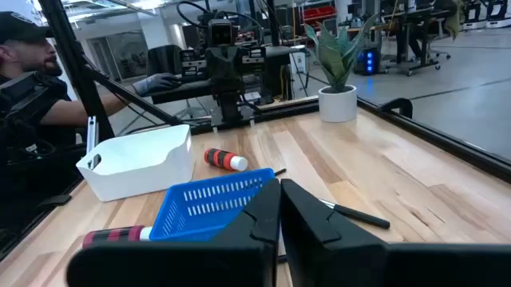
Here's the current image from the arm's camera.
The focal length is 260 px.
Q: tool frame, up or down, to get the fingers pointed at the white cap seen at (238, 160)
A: down
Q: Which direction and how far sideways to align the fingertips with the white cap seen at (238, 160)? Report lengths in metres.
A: 0.044 to the left
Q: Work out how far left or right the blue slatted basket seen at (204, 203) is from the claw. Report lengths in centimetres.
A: 8.8 to the left
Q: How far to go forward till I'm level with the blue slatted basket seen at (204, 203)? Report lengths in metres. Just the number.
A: 0.236
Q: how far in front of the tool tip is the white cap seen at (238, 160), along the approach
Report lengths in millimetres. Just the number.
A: 350
